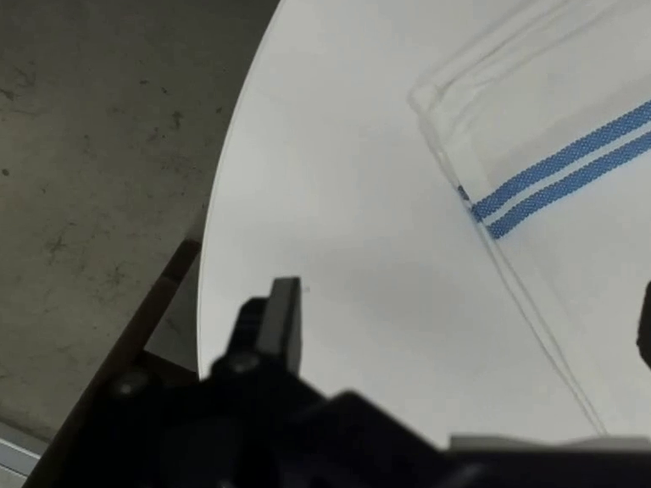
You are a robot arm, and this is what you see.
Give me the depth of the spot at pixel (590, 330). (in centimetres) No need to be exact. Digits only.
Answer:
36
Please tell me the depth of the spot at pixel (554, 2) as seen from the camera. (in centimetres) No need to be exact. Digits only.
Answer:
30
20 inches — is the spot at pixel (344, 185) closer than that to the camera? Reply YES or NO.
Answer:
YES
